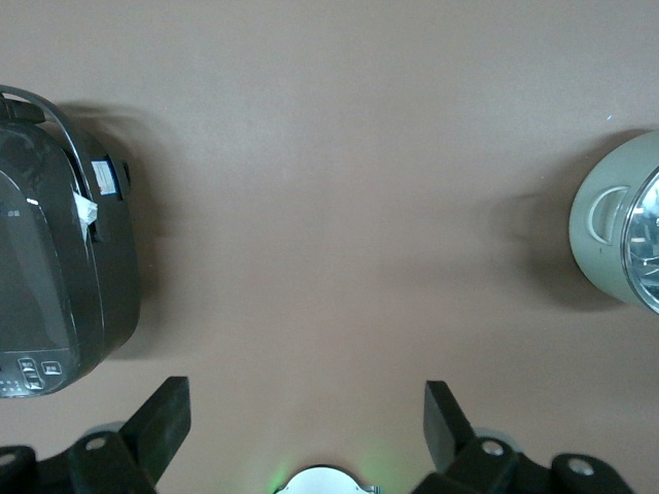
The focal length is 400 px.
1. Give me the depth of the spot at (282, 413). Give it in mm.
approximately 696 millimeters
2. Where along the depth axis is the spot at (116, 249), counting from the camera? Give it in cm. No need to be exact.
approximately 56 centimeters
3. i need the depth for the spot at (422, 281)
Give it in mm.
approximately 631 millimeters
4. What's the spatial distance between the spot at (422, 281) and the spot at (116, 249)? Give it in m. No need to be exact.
approximately 0.45 meters
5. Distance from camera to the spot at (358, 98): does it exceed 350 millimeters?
yes
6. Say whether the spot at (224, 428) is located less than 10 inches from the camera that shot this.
no
